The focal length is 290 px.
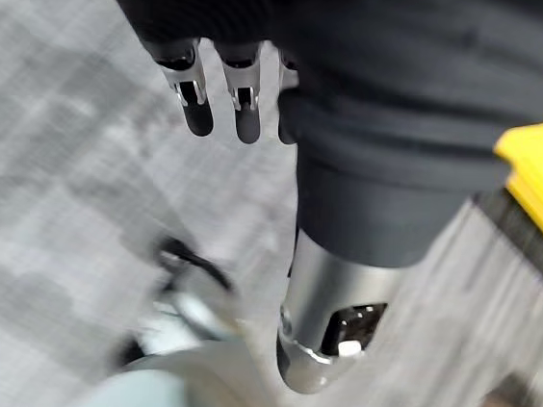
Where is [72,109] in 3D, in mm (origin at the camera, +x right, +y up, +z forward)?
(-347, 165, 531)

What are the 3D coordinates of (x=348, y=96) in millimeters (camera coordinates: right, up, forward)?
(17, 23, 63)

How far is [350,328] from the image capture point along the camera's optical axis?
3.84 inches

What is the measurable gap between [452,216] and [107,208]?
0.570m

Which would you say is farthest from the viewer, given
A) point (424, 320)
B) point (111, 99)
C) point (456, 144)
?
point (424, 320)

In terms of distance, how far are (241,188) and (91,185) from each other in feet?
0.858

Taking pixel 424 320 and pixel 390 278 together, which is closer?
pixel 390 278

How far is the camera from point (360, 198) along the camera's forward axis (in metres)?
0.072

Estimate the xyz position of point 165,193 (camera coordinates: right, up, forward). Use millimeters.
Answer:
(-198, 18, 553)

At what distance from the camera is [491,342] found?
0.783 metres

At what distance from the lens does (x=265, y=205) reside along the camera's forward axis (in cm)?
59.3

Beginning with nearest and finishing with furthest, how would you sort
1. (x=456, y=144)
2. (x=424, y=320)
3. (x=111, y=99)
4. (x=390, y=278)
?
(x=456, y=144) → (x=390, y=278) → (x=111, y=99) → (x=424, y=320)

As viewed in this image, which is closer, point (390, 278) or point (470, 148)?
point (470, 148)

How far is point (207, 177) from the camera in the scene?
57.1cm

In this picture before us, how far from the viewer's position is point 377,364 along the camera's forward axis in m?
0.660

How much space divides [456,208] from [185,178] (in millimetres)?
536

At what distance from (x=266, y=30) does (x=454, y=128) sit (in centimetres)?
5.4

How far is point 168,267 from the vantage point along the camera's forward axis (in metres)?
0.535

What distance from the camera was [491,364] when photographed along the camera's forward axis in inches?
30.78

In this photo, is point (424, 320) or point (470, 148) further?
point (424, 320)

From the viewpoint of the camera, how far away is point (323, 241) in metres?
0.084

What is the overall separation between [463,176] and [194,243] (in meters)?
0.528

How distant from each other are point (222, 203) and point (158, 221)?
0.121 metres
